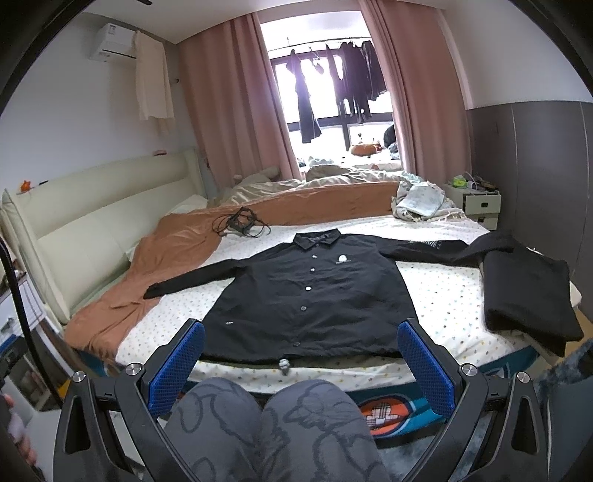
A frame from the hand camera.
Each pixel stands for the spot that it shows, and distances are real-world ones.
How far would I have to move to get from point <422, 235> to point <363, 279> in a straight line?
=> 14.9 inches.
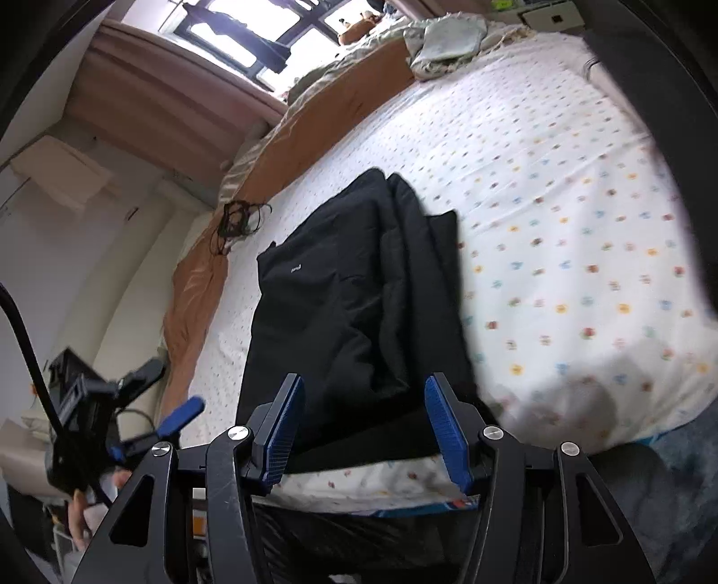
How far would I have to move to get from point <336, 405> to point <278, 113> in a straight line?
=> 64.8 inches.
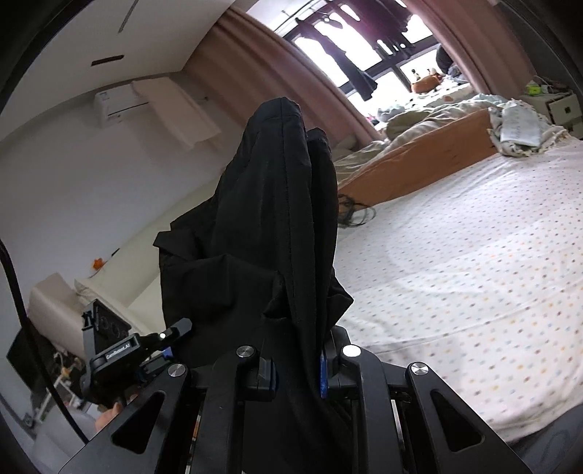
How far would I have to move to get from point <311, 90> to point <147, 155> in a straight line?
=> 49.7 inches.
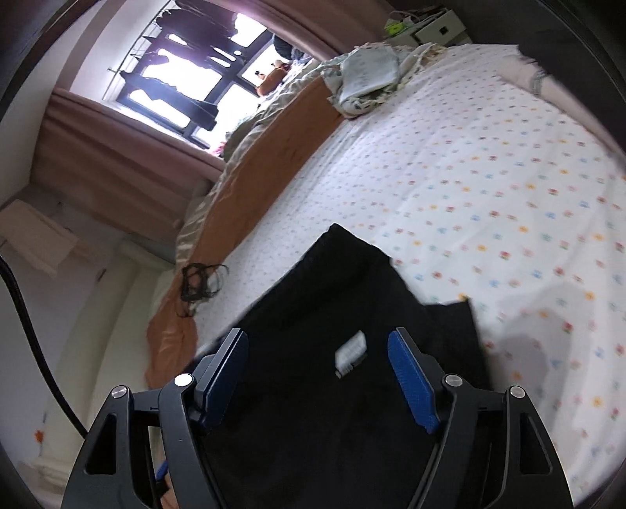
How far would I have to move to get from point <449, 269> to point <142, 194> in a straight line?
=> 71.0 inches.
